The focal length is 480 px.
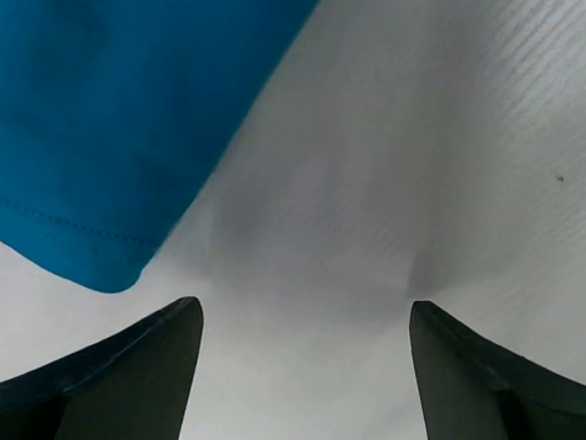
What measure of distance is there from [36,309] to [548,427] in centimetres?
18.0

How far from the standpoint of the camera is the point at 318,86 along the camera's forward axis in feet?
0.392

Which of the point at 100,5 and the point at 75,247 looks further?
the point at 75,247

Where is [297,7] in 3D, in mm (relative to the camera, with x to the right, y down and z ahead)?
(1, -44, 103)

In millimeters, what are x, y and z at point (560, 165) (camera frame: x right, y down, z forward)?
(69, -14, 120)

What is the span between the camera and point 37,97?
0.372 feet

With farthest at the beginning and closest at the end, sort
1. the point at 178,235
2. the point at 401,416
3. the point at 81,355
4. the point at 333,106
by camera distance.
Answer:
the point at 401,416 → the point at 178,235 → the point at 333,106 → the point at 81,355

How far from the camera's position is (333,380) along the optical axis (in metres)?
0.180

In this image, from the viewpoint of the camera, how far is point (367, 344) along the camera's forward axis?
0.546ft

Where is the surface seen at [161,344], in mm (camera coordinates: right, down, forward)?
(-31, 29, 113)

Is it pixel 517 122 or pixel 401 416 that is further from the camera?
pixel 401 416

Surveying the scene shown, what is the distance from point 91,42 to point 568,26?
102mm

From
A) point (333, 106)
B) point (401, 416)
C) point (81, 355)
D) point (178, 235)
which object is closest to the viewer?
point (81, 355)

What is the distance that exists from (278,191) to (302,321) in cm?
5.2

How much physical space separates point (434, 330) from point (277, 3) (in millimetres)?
81

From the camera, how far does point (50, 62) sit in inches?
4.28

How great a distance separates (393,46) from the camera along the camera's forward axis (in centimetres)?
11.2

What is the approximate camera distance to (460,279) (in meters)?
0.145

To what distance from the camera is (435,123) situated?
12.0 cm

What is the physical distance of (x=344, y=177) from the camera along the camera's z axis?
0.132 metres

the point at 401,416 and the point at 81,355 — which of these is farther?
the point at 401,416
